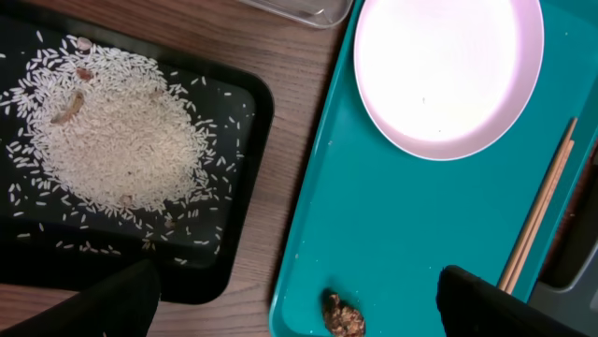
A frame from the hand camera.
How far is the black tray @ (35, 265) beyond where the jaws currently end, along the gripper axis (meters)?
0.109m
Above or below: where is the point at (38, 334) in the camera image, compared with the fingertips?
below
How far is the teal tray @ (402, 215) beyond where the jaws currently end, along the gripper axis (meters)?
0.186m
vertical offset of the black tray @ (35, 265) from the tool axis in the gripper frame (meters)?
down by 0.100m
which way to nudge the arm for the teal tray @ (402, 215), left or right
right
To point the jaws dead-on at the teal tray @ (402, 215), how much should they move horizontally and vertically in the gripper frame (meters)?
right by 0.104m, down by 0.106m
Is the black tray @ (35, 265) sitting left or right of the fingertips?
left
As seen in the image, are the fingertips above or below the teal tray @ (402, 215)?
below
